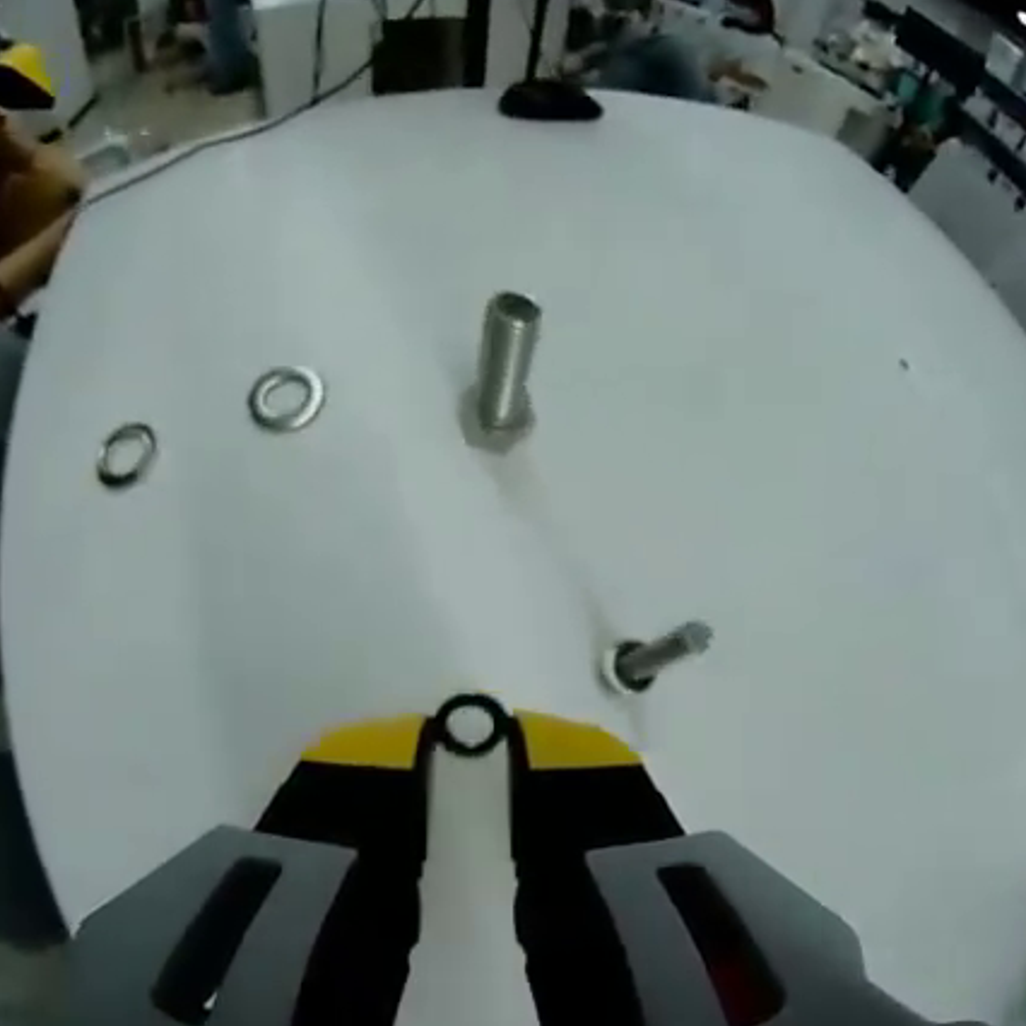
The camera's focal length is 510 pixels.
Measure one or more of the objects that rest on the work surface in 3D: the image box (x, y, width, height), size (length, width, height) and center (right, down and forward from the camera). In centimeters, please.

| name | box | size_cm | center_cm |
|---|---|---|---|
| silver metal bolt | [602, 621, 111, 73] | [1.7, 1.1, 5.9] | [4.3, 4.6, 15.0] |
| silver metal bolt | [460, 291, 82, 162] | [3.1, 1.8, 6.6] | [-0.6, -5.1, 18.5] |

